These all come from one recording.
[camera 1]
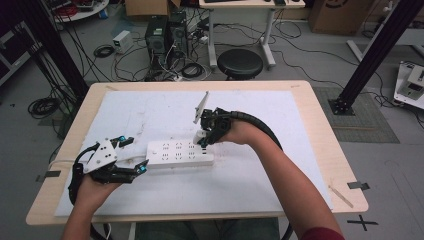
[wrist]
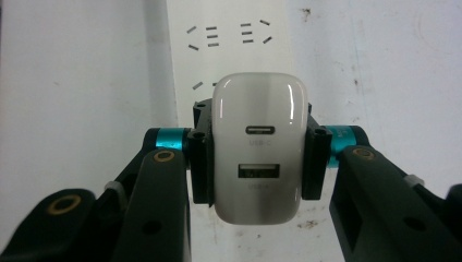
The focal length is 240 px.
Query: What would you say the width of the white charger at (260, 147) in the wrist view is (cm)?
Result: 3.4
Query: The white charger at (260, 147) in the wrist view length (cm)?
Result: 5.9
